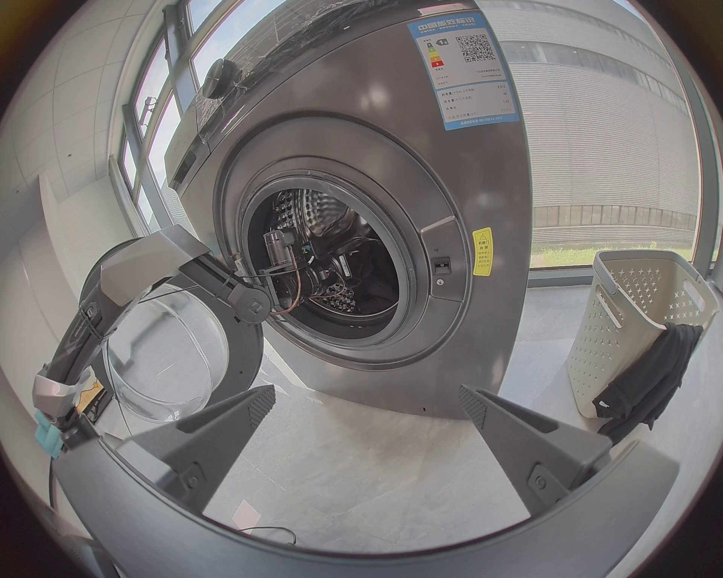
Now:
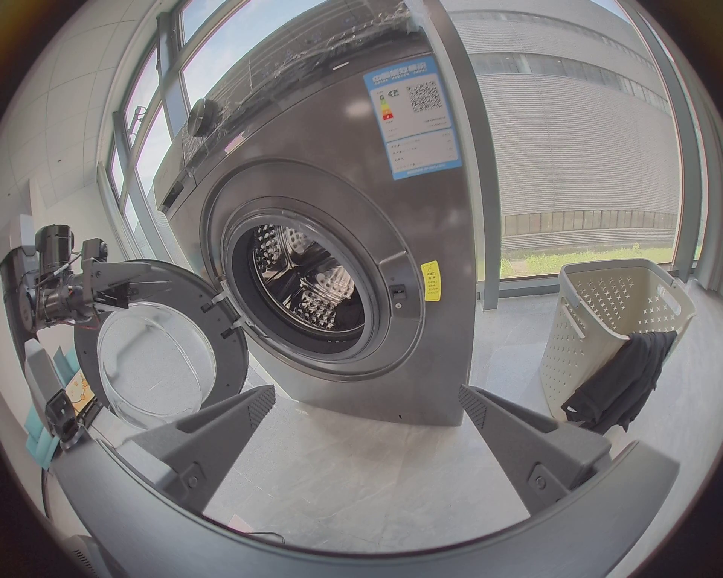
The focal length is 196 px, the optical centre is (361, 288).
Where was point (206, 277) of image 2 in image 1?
[219, 257]
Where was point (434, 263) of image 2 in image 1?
[487, 230]
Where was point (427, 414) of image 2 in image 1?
[454, 406]
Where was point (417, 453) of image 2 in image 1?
[440, 448]
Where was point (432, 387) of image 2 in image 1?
[465, 377]
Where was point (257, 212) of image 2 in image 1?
[279, 175]
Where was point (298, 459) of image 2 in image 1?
[312, 451]
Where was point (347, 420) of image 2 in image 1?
[365, 411]
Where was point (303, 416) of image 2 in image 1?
[319, 406]
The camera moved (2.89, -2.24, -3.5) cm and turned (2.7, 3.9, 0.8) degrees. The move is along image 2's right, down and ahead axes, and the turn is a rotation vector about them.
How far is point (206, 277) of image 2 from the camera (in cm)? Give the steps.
Match in image 1: (219, 257)
Lens distortion: too large to triangulate
Depth by eye ~ 39.5 cm
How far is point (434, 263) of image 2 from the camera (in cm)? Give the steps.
Match in image 1: (487, 230)
Lens distortion: too large to triangulate
Depth by eye ~ 21.6 cm
